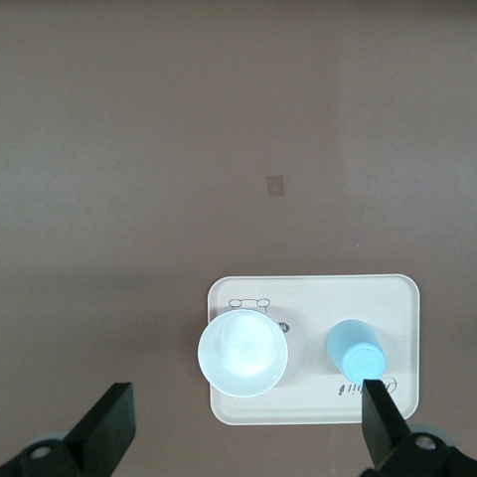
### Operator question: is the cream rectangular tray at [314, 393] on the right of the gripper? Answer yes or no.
yes

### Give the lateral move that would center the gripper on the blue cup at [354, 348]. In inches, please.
4.3 inches right

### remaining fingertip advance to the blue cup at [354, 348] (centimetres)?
31.0 centimetres

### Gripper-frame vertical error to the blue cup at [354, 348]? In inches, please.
3.8 inches down

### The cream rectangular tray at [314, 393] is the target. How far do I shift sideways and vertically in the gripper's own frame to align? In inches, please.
2.7 inches right, 7.7 inches down

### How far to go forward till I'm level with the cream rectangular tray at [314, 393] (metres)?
0.390 metres

